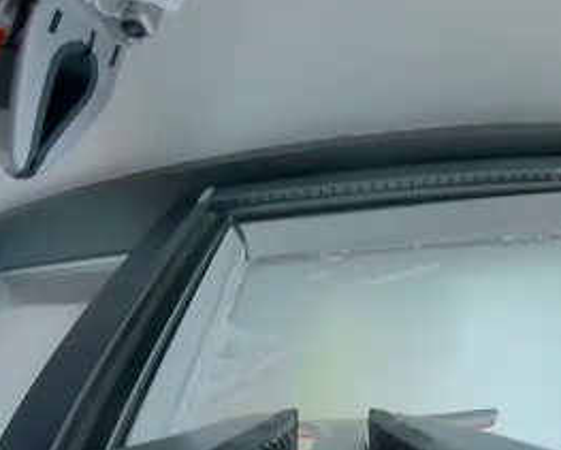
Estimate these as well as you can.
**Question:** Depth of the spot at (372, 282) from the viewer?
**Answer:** Approx. 334 mm

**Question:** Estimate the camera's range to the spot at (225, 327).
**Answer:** Approx. 326 mm

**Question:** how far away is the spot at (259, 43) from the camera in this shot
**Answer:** Approx. 379 mm

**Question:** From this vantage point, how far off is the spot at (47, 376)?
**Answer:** Approx. 225 mm

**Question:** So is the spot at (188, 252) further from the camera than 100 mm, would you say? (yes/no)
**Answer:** Yes

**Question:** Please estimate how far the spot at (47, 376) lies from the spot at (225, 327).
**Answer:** Approx. 170 mm

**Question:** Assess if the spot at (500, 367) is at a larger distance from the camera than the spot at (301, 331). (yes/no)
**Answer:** No

